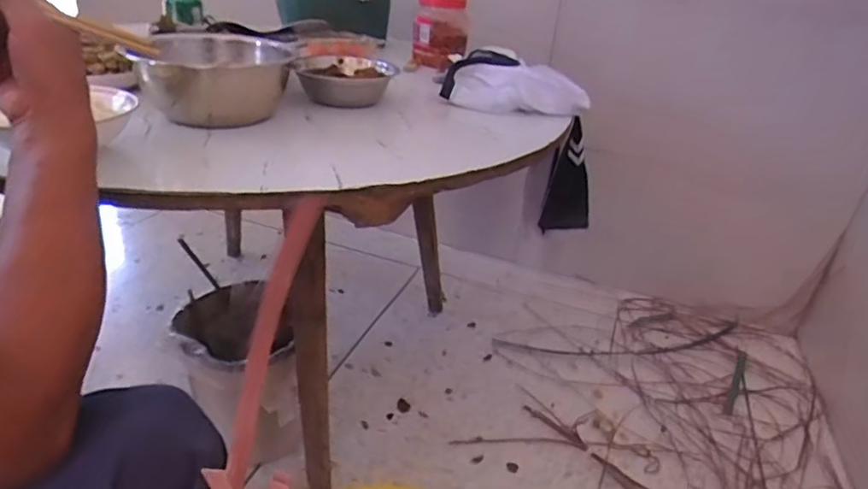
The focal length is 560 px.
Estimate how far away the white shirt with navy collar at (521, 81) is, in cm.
92.7
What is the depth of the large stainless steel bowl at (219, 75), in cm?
73.5
